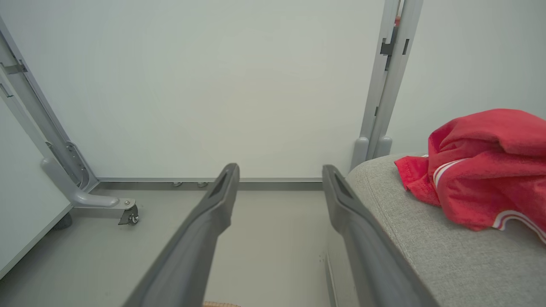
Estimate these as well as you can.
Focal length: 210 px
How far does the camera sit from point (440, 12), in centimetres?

46cm from the camera.

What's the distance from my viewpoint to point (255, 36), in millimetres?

Maybe 507mm.

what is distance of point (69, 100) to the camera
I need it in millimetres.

Roughly 601mm from the viewpoint.

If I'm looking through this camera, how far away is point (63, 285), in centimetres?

About 55cm.

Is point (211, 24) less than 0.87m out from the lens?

yep

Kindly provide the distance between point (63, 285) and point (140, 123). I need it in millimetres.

approx 504mm

